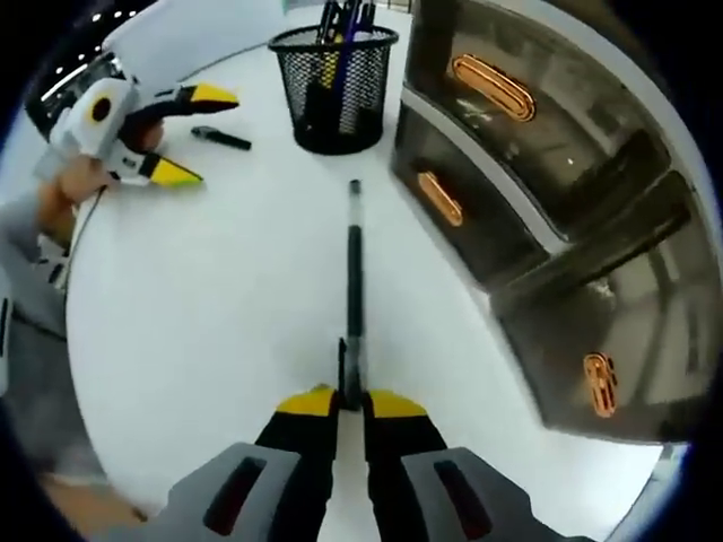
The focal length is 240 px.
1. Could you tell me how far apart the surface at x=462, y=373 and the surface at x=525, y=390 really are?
53 millimeters.
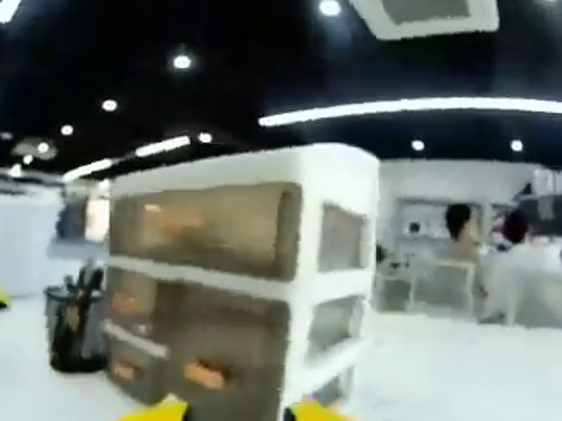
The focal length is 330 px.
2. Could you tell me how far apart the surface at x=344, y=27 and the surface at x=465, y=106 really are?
1622 millimeters.
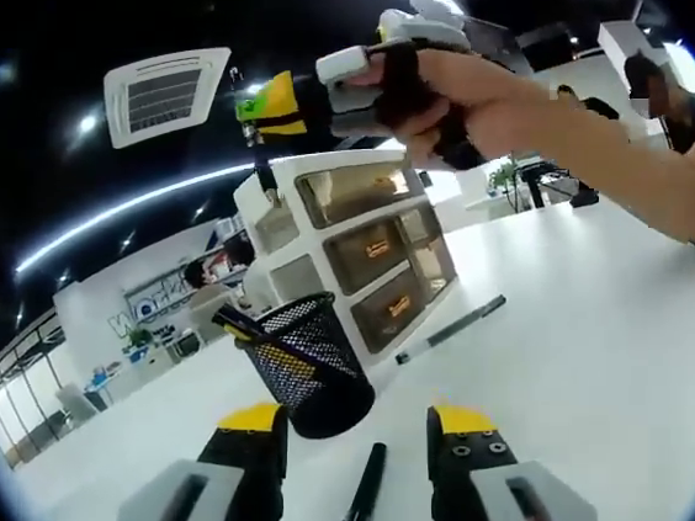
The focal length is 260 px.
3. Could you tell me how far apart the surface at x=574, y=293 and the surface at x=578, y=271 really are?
57 millimeters.
